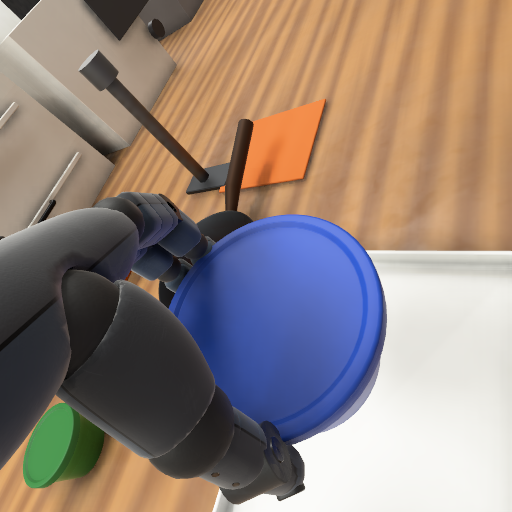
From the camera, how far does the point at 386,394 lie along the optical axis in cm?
25.9

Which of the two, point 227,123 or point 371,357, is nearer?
point 371,357

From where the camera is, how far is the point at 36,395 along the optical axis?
2.04 inches

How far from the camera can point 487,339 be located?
0.242 meters

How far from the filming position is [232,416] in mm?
86

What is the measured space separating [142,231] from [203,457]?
7.3 cm

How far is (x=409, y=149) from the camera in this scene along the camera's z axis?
0.369 metres

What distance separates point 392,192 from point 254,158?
0.232 meters

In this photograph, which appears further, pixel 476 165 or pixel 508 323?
pixel 476 165

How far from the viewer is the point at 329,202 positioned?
0.394 meters

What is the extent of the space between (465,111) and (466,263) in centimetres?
18.7

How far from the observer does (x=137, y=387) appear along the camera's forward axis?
0.221 ft

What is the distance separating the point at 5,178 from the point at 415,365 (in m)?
0.769

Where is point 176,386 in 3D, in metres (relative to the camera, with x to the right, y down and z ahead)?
(-0.017, 0.028, 0.072)

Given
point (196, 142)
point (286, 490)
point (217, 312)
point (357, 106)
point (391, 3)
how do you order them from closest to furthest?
point (286, 490) < point (217, 312) < point (357, 106) < point (391, 3) < point (196, 142)

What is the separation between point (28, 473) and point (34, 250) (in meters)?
0.441

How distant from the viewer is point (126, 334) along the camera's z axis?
67 mm

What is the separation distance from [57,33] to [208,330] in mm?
864

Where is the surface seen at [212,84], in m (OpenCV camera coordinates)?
(-0.099, -0.392, 0.763)

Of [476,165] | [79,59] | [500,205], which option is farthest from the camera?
[79,59]

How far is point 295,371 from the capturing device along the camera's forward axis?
0.390 feet

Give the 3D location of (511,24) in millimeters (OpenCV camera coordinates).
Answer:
(290, -263, 379)

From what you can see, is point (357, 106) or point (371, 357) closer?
point (371, 357)
